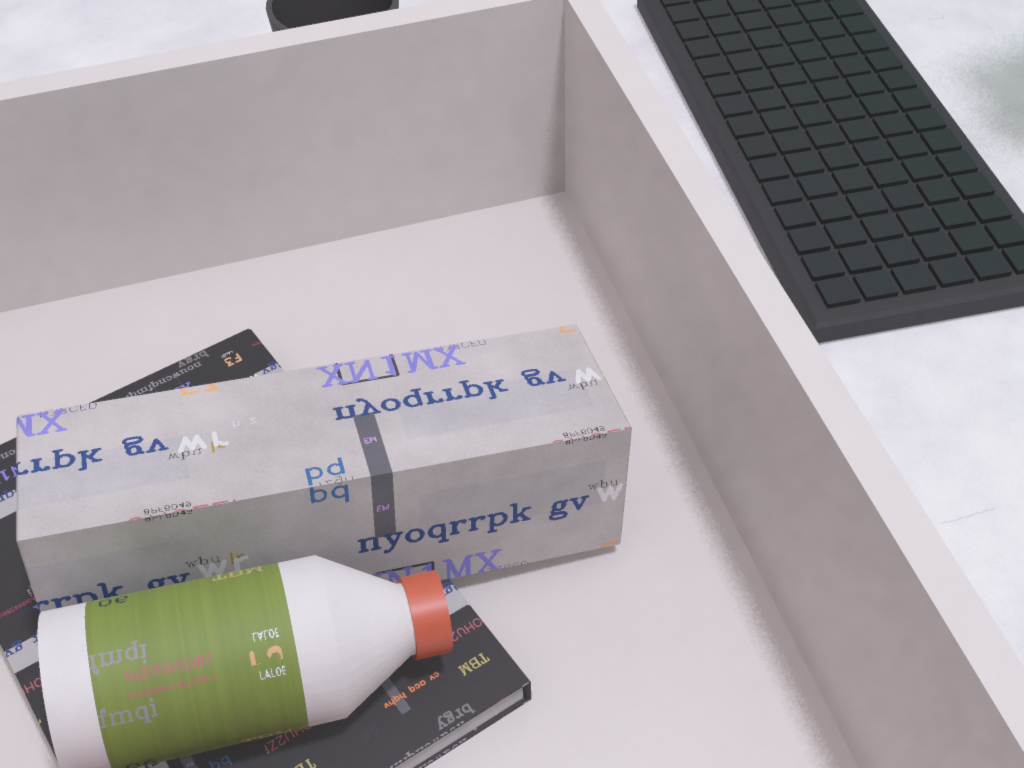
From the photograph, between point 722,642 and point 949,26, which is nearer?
point 722,642

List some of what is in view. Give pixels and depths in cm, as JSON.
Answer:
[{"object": "keyboard", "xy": [843, 163], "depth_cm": 68.7}]

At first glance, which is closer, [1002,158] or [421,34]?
[421,34]

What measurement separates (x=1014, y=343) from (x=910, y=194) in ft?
0.318

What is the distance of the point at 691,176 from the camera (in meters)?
0.522

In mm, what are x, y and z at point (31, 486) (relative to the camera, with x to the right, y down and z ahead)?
(-170, 36, 468)

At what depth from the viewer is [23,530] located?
1.481 ft

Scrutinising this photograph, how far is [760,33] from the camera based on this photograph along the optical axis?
30.33 inches

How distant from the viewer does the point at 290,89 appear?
0.609 meters

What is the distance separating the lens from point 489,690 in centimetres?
48.7

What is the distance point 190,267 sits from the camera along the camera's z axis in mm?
666

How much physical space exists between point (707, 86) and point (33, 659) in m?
0.463

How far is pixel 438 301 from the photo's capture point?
647 mm

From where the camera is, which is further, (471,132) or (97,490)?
(471,132)

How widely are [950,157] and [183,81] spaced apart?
15.23 inches

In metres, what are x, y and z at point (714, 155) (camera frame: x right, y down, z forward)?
(0.110, -0.124, 0.718)

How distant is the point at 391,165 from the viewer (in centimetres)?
65.6

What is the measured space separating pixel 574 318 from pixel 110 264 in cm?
22.9
